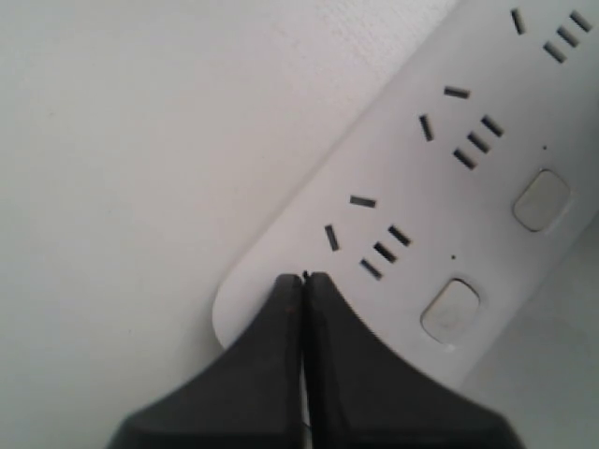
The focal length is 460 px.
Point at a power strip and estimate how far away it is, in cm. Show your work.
Pixel: (450, 200)
Opposite edges: (354, 126), (540, 281)
Apparent span = sqrt((540 - 354)**2 + (281 - 126)**2) = 242 px
Physical span ~ 6.9 cm
Depth = focal length * physical span / apparent span = 460 * 6.9 / 242 = 13.1 cm
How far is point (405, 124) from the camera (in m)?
0.131
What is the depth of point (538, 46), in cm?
13.5
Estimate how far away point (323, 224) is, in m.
0.126
